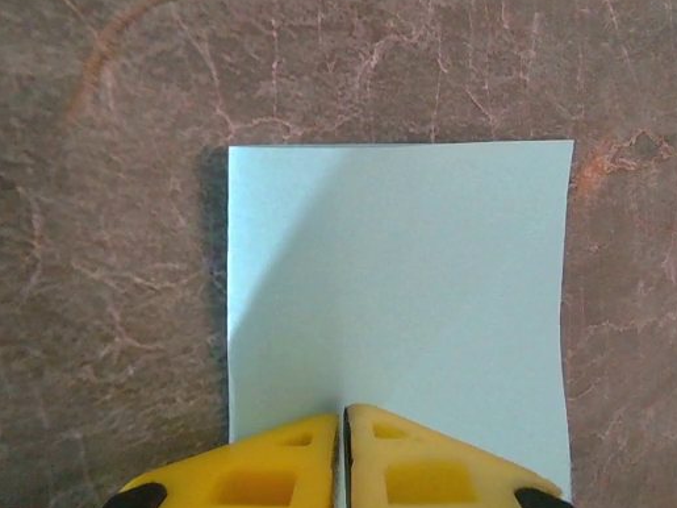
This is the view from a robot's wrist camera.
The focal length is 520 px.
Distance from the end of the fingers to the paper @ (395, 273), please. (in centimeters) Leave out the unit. 3.1
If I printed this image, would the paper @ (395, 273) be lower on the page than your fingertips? no
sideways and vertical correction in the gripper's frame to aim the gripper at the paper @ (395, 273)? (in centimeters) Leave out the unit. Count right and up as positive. 1.1, 2.4
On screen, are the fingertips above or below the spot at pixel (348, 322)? below
